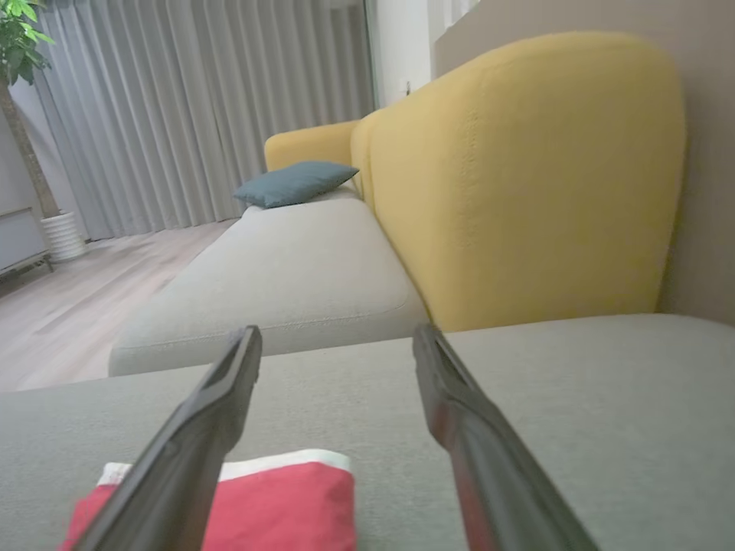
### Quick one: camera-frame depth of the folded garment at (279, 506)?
about 17.2cm

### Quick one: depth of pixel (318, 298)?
about 62.8cm

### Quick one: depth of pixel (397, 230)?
about 94.0cm

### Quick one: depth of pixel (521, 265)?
about 52.2cm

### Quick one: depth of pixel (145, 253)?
about 272.6cm

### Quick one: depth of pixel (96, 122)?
about 329.0cm

